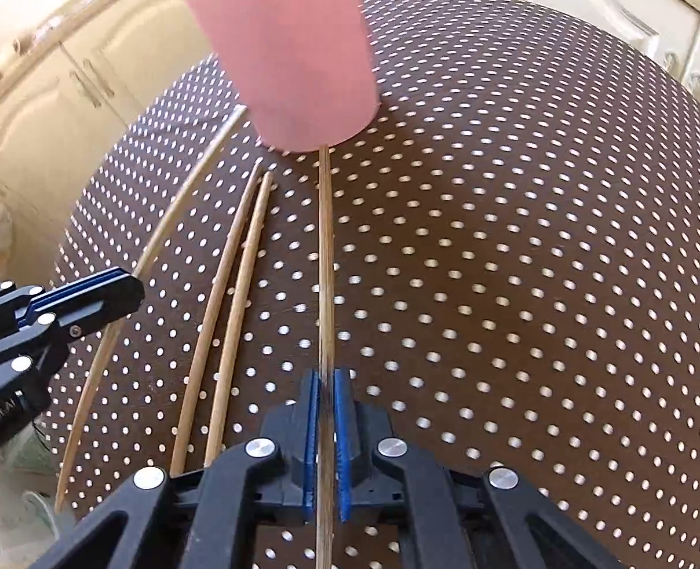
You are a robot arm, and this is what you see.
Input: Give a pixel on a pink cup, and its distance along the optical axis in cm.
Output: 295,48, 13 cm
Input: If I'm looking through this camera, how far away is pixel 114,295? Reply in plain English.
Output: The range from the camera to pixel 114,295 is 12 cm.
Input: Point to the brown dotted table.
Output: 556,280
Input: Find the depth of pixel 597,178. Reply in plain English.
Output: The depth of pixel 597,178 is 16 cm.
